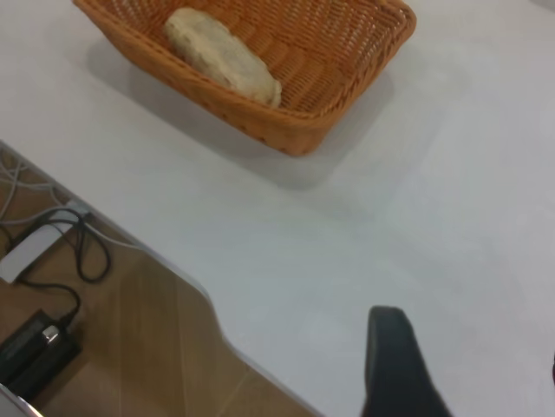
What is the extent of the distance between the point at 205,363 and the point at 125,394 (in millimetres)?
204

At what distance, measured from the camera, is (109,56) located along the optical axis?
0.577 m

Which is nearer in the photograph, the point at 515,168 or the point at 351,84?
the point at 351,84

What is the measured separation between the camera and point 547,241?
1.633 ft

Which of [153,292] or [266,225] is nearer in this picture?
[266,225]

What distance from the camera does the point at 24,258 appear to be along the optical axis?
4.735ft

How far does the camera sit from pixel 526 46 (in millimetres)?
635

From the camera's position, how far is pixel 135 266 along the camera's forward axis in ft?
4.783

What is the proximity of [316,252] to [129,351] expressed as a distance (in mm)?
1006

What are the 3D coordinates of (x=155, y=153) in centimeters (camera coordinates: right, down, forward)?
(-11.4, -5.8, 51.6)

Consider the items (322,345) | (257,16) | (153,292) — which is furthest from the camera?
(153,292)

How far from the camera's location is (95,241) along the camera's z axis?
148.9 cm

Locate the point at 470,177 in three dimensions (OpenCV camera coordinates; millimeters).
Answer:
(197, -35, 528)

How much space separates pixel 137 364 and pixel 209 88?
103.8 cm

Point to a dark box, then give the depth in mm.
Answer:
[35,348], 1281 mm

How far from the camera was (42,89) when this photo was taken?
548mm

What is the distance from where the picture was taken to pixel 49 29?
1.939 feet

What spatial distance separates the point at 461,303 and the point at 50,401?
1.134 meters
